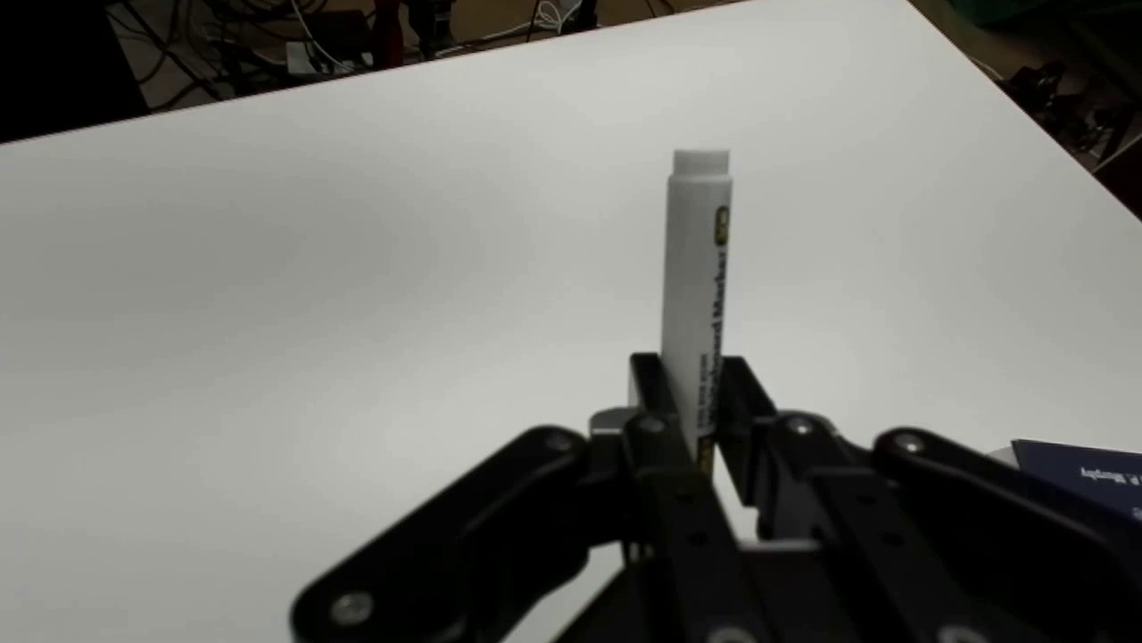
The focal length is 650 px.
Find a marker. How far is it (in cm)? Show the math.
Location: (699, 186)
Edges: (663, 309), (724, 312)
Span in pixels = sqrt((724 - 663)**2 + (312 - 309)**2) = 61 px
Real span ~ 1.4 cm
Distance = focal length * real span / span in pixels = 650 * 1.4 / 61 = 14.9 cm
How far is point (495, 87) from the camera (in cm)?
42.7
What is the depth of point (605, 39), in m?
0.478
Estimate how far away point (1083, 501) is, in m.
0.106
